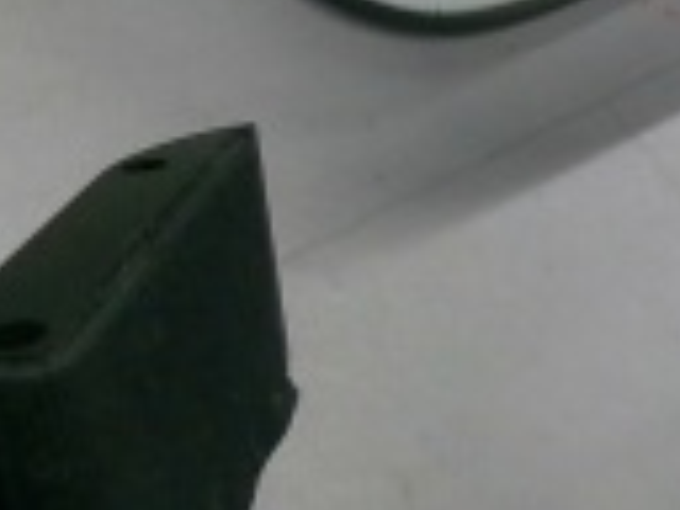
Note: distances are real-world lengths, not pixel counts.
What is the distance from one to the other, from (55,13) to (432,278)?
8.8 cm

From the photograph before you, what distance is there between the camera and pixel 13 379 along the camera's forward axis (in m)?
0.07

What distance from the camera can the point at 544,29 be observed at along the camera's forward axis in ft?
0.67

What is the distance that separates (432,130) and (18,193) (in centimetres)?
6.6

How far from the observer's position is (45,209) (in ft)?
0.65

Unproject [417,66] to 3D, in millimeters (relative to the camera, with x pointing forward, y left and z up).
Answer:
(203, -14, 32)

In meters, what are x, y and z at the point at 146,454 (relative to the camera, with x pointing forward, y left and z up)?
(0.083, 0.012, -0.013)

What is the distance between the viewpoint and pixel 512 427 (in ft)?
0.54

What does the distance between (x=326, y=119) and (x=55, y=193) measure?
4.4 cm

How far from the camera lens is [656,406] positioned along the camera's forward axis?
0.16 meters

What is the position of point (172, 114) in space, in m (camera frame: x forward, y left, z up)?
(0.206, 0.026, 0.023)

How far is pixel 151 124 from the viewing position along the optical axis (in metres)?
0.20

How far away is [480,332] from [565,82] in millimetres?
50

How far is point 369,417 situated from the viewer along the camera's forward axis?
0.554 ft

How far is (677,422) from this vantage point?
0.523ft

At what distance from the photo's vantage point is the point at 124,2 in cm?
22.2
